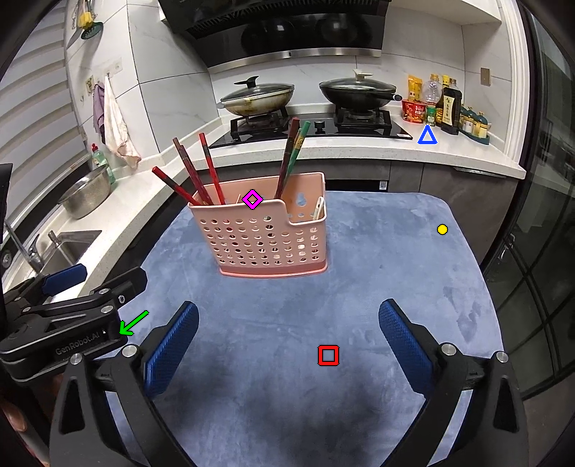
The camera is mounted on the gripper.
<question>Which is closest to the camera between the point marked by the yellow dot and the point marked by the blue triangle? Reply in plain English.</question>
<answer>Of the point marked by the blue triangle and the point marked by the yellow dot, the one nearer the lens is the point marked by the yellow dot.</answer>
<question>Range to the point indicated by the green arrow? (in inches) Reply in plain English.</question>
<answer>The point indicated by the green arrow has a depth from the camera of 3.1 inches.</answer>
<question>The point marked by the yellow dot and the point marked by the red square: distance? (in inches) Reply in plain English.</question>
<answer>Going straight from the point marked by the yellow dot to the point marked by the red square covers 13.7 inches.</answer>
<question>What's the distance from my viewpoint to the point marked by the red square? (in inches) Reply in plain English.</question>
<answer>Looking through the camera, the point marked by the red square is about 10.1 inches away.</answer>
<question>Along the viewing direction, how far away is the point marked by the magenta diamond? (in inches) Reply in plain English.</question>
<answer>From where the picture was taken, the point marked by the magenta diamond is about 13.2 inches away.</answer>
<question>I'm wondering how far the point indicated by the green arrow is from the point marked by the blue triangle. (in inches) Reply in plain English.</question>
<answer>A string stretched from the point marked by the blue triangle to the point indicated by the green arrow would measure 40.1 inches.</answer>
